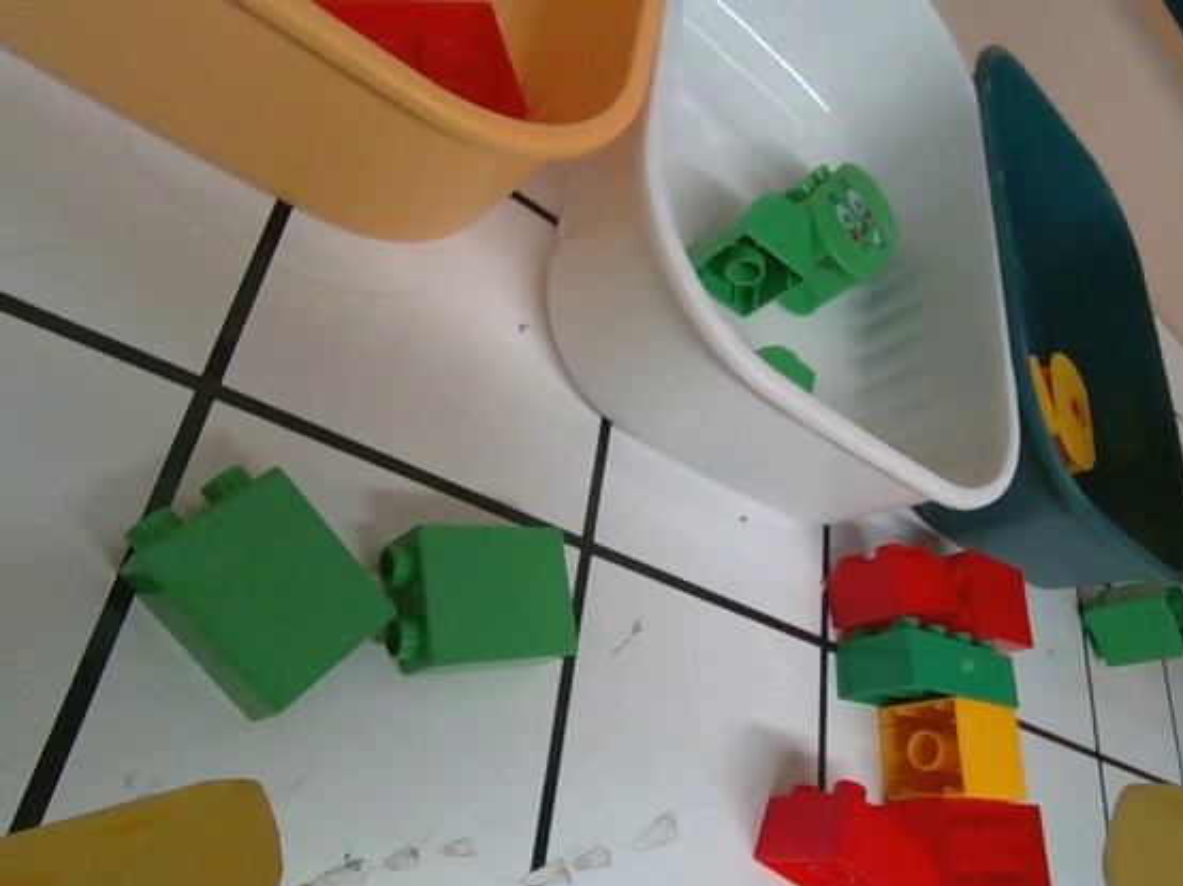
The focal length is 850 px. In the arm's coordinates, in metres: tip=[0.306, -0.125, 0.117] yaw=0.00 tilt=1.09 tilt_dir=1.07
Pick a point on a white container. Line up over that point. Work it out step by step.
White container: at (771, 90)
Spot straight below the gripper: (323, 856)
Offset right in the picture ≈ 0.132 m
Offset up in the picture ≈ 0.314 m
Picture right, in the arm's axes = (cos(yaw), sin(yaw)) = (cos(0.00), sin(0.00)) = (1.000, 0.000)
Picture up, in the arm's axes = (-sin(yaw), cos(yaw)) = (0.000, 1.000)
Move = offset right * picture right + offset up * picture up = 0.132 * (1.000, 0.000) + 0.314 * (0.000, 1.000) = (0.132, 0.314) m
Target = tip + move = (0.306, -0.125) + (0.132, 0.314) = (0.438, 0.189) m
Distance to move = sqrt(0.132^2 + 0.314^2) = 0.341 m
Lined up before moving (within 0.02 m)? 0.341 >= 0.02, so no
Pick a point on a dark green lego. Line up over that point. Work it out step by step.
Dark green lego: at (253, 581)
Spot straight below the gripper: (323, 856)
Offset right in the picture ≈ -0.028 m
Offset up in the picture ≈ 0.047 m
Picture right, in the arm's axes = (cos(yaw), sin(yaw)) = (cos(0.00), sin(0.00)) = (1.000, 0.000)
Picture up, in the arm's axes = (-sin(yaw), cos(yaw)) = (0.000, 1.000)
Move = offset right * picture right + offset up * picture up = -0.028 * (1.000, 0.000) + 0.047 * (0.000, 1.000) = (-0.028, 0.047) m
Target = tip + move = (0.306, -0.125) + (-0.028, 0.047) = (0.278, -0.078) m
Distance to move = sqrt((-0.028)^2 + 0.047^2) = 0.055 m
Lined up before moving (within 0.02 m)? 0.055 >= 0.02, so no
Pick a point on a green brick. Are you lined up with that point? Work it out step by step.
Green brick: at (904, 662)
Spot straight below the gripper: (323, 856)
Offset right in the picture ≈ 0.163 m
Offset up in the picture ≈ 0.063 m
Picture right, in the arm's axes = (cos(yaw), sin(yaw)) = (cos(0.00), sin(0.00)) = (1.000, 0.000)
Picture up, in the arm's axes = (-sin(yaw), cos(yaw)) = (0.000, 1.000)
Move = offset right * picture right + offset up * picture up = 0.163 * (1.000, 0.000) + 0.063 * (0.000, 1.000) = (0.163, 0.063) m
Target = tip + move = (0.306, -0.125) + (0.163, 0.063) = (0.469, -0.062) m
Distance to move = sqrt(0.163^2 + 0.063^2) = 0.175 m
Lined up (within 0.02 m)? 0.175 >= 0.02, so no
